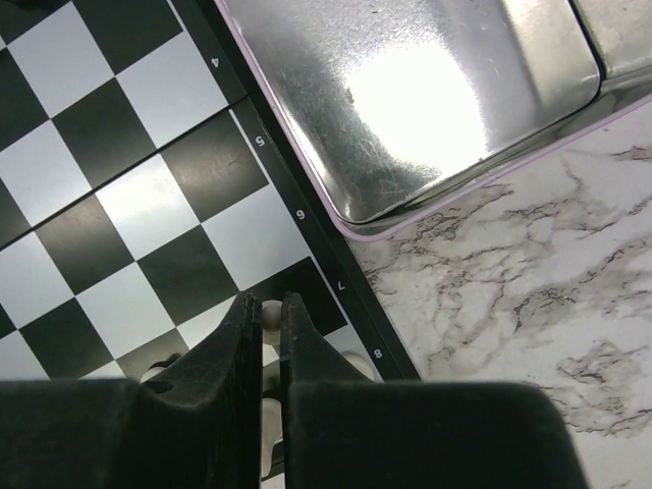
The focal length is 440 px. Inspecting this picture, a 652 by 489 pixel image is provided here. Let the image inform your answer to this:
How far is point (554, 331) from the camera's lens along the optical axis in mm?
193

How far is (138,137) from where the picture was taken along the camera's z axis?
0.540 feet

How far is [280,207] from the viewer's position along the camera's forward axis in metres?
0.169

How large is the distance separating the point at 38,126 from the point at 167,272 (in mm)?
76

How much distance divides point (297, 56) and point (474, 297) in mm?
122

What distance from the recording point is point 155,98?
162 millimetres

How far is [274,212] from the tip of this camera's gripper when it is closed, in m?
0.039

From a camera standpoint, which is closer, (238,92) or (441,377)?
(238,92)

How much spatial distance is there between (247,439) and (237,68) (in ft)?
0.442

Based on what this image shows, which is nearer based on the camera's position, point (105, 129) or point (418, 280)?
point (105, 129)

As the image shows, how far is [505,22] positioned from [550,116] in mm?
39

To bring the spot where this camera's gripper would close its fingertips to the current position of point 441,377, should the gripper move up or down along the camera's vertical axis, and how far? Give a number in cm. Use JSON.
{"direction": "down", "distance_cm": 3.8}

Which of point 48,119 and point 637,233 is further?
point 637,233

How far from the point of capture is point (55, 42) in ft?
0.522

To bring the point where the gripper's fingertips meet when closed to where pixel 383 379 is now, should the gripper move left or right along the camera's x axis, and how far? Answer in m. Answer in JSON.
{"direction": "right", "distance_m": 0.040}

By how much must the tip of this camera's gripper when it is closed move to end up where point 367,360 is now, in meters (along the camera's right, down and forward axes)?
(0.034, 0.026, 0.030)

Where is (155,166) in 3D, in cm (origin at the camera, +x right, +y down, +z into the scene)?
(-6.6, -3.0, 16.6)

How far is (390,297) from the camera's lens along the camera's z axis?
0.191 m

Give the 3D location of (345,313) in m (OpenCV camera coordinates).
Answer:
(0.007, 0.027, 0.175)

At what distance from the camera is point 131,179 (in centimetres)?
16.7

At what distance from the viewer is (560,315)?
7.54 inches

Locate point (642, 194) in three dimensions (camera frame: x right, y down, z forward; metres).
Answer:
(0.124, -0.020, 0.183)

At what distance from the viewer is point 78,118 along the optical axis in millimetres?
163

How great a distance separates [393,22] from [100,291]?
158 millimetres

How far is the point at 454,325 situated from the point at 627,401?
8.1 cm
